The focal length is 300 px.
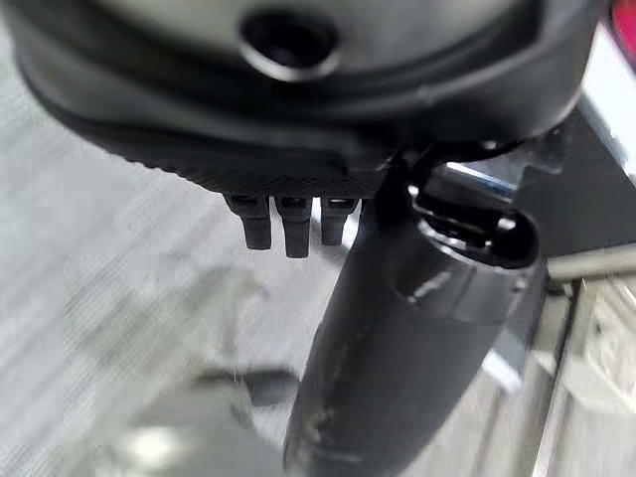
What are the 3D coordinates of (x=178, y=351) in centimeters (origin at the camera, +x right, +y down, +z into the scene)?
(-29.2, 19.1, 57.1)

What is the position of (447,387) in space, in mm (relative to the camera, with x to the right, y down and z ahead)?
(26, 31, 68)

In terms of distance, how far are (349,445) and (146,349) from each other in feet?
1.967

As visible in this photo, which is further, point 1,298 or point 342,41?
point 1,298

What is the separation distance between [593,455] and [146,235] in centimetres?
138.8

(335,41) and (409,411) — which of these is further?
(409,411)

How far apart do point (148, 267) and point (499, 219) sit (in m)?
0.646

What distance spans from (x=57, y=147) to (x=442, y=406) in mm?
762

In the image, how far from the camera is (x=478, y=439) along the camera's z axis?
0.782 m

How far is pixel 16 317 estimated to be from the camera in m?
0.498

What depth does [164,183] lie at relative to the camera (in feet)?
2.010

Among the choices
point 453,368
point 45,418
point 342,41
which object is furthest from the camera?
point 45,418

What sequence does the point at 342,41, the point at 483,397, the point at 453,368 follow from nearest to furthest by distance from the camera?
the point at 342,41 → the point at 453,368 → the point at 483,397

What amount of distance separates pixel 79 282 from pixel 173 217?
0.634 ft

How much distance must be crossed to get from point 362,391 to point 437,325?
2.7cm

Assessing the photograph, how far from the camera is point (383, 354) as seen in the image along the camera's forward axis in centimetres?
6.8

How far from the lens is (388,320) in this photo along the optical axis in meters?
0.065

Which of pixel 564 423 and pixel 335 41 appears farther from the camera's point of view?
pixel 564 423

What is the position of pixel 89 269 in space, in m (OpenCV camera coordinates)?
(-0.439, 0.036, 0.546)

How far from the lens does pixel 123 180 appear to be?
0.588 meters

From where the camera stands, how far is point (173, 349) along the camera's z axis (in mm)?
569

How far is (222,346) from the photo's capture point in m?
0.598

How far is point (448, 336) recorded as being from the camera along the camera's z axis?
0.061 meters
